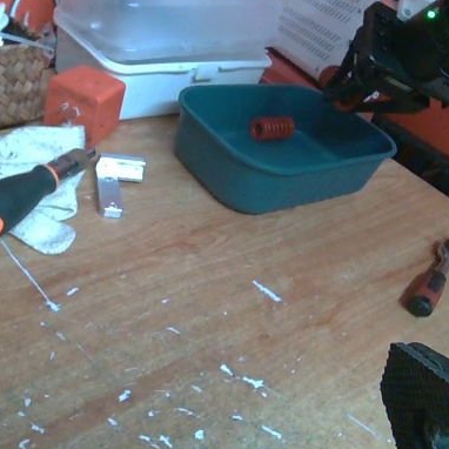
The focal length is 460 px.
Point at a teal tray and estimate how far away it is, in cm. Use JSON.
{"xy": [335, 149], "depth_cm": 59.0}
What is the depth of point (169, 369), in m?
0.297
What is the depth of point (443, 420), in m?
0.075
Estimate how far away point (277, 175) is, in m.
0.413
